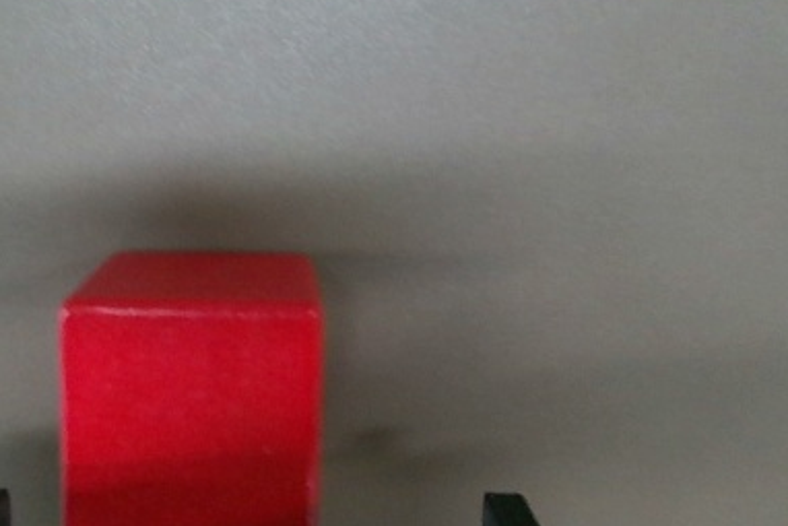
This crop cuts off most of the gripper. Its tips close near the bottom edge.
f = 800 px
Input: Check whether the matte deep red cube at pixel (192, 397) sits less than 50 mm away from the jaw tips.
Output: Yes.
